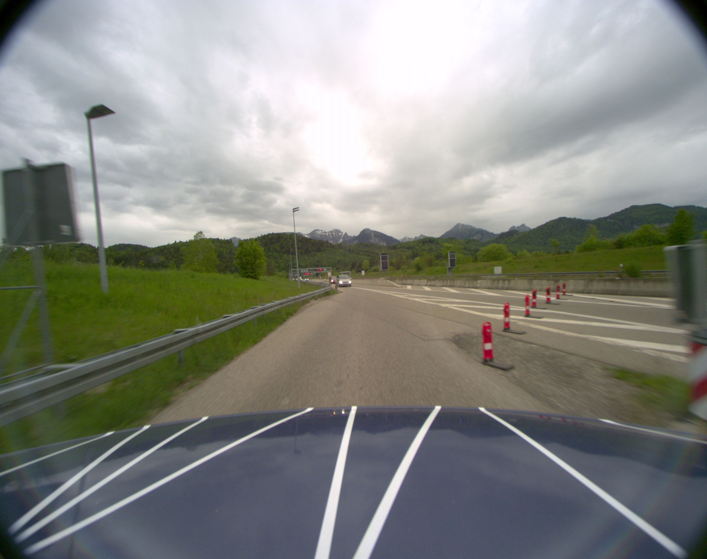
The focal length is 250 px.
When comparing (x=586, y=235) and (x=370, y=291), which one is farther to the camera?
(x=586, y=235)

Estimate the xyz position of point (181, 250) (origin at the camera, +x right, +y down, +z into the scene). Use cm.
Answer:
(-2845, -522, 4078)

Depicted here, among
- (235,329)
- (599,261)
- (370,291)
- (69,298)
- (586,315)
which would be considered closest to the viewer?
(235,329)

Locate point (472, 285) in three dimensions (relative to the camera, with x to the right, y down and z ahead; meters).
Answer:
(11.23, 0.28, 23.78)

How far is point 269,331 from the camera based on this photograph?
8124mm

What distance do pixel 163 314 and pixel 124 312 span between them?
942mm

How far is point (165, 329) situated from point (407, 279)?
33051 millimetres

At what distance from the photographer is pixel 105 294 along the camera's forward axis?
7457mm

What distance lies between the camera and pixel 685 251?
90.0ft

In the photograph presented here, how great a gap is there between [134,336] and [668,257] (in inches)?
1880

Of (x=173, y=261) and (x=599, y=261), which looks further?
(x=599, y=261)

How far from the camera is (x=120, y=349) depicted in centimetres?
508

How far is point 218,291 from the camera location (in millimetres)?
14429

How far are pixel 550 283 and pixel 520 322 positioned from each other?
1185cm

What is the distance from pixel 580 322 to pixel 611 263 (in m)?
37.2

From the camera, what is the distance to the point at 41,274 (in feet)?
34.4

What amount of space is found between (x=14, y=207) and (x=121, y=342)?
2.83 meters

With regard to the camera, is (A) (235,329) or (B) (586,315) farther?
(B) (586,315)

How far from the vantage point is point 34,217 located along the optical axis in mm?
3088

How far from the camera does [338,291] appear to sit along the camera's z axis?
1125 inches

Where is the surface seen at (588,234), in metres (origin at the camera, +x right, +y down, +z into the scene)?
(46.17, -9.37, 49.02)

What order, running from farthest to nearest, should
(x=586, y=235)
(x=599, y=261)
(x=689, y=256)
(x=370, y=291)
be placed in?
(x=586, y=235)
(x=599, y=261)
(x=689, y=256)
(x=370, y=291)

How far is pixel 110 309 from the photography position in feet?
23.8
